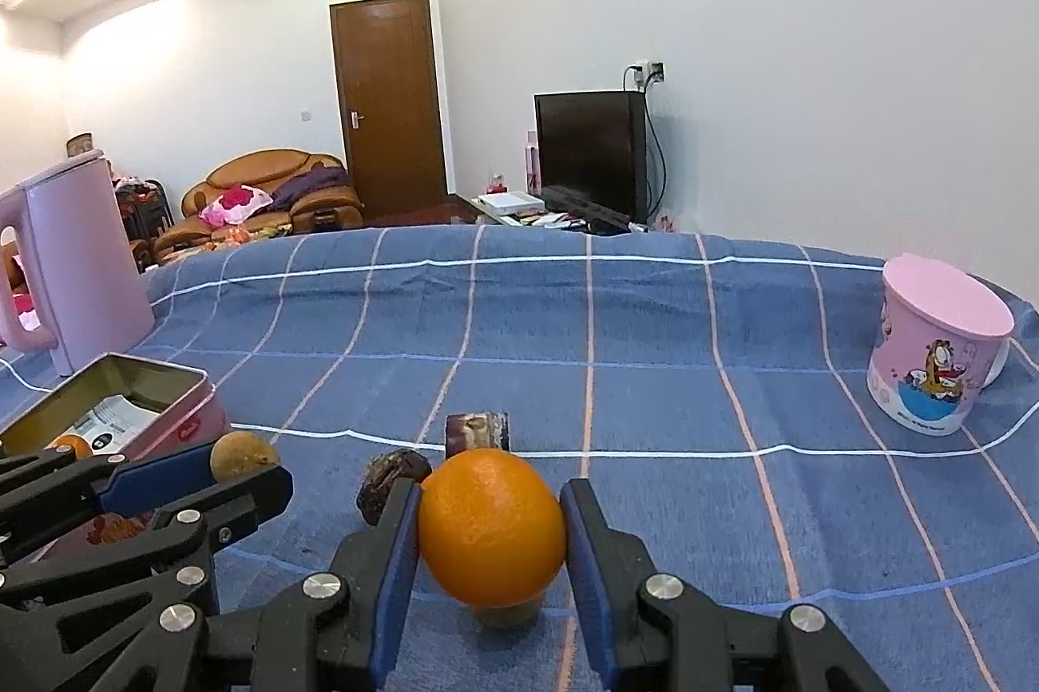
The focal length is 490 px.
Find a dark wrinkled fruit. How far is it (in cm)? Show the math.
Pixel: (403, 462)
Opposite edges: (357, 508), (416, 452)
Apparent span = √((416 − 357)² + (508 − 452)²) = 81 px
Real span ≈ 3.5 cm
Depth = focal length × real span / apparent span = 490 × 3.5 / 81 = 21.2 cm
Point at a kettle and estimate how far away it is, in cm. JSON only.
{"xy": [93, 307], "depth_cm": 37.6}
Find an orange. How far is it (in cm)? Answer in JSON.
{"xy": [492, 531], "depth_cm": 10.1}
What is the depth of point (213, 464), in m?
0.154
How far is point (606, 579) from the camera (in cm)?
8.1
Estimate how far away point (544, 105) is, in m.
1.864
